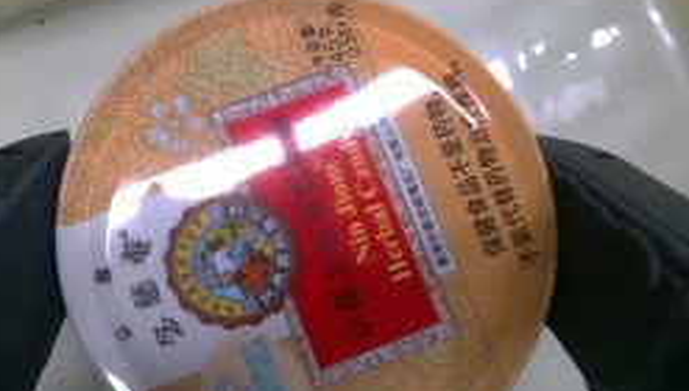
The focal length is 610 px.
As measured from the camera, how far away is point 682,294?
6.9 cm

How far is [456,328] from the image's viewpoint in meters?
0.078

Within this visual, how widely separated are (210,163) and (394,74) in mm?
27

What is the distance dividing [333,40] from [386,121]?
0.042ft

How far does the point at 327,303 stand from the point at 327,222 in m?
0.010

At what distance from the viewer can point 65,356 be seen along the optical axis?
0.365 feet

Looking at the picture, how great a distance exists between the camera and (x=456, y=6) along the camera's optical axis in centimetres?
13.5

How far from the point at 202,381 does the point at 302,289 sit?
0.017 m

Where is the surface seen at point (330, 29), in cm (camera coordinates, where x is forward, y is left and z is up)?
(8.2, 0.2, 2.2)

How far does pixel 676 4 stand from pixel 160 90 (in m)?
0.114

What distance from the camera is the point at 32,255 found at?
0.244ft

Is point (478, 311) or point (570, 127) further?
point (570, 127)

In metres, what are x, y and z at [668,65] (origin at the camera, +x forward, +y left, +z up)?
(0.140, -0.067, 0.027)

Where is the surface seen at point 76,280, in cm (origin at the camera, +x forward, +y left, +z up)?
(7.2, 3.4, -1.1)

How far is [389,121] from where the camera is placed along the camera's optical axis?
0.266 ft

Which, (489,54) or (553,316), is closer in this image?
(553,316)

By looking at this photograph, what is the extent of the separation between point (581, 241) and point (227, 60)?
5.2cm

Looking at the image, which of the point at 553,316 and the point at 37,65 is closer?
the point at 553,316

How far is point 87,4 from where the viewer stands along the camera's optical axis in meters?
0.123

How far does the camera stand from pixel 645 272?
74 millimetres

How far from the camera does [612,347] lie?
0.080m
